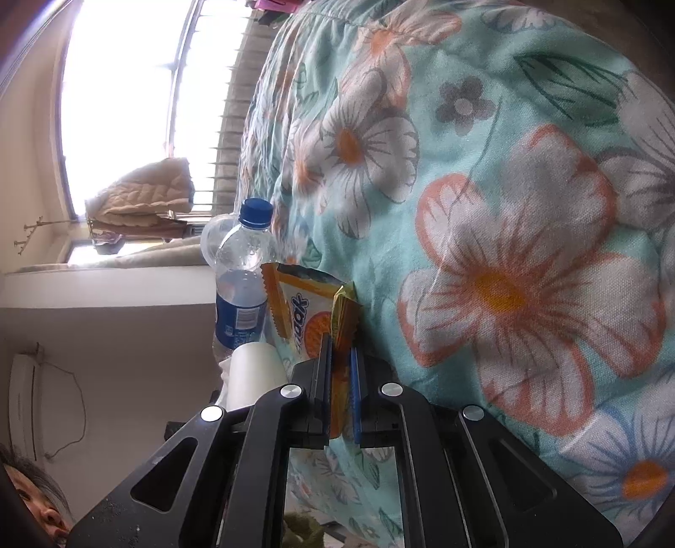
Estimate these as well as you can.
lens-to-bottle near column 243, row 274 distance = 25.0 cm
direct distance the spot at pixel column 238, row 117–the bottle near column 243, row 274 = 216.5 cm
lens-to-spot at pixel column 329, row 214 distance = 14.7 cm
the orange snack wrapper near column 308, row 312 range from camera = 14.6 cm
